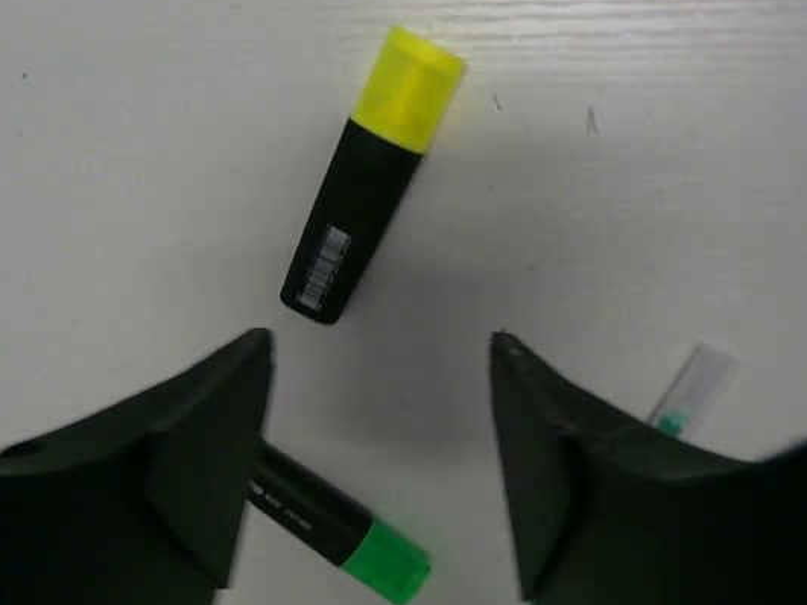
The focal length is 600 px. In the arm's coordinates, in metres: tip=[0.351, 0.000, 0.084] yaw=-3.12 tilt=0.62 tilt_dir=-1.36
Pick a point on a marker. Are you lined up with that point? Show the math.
Marker: at (414, 79)
Going straight down, the gripper lands at: (414, 268)
Offset right in the picture ~ 0.001 m
Offset up in the picture ~ 0.065 m
Picture right, in the arm's axes = (cos(yaw), sin(yaw)) = (cos(-3.12), sin(-3.12)) = (-1.000, -0.022)
Picture up, in the arm's axes = (-sin(yaw), cos(yaw)) = (0.022, -1.000)
Move = offset right * picture right + offset up * picture up = 0.001 * (-1.000, -0.022) + 0.065 * (0.022, -1.000) = (0.000, -0.065) m
New position = tip + move = (0.351, 0.000) + (0.000, -0.065) = (0.351, -0.065) m
Distance to move = sqrt(0.000**2 + (-0.065)**2) = 0.065 m
Lined up (within 0.02 m)? 0.065 >= 0.02, so no
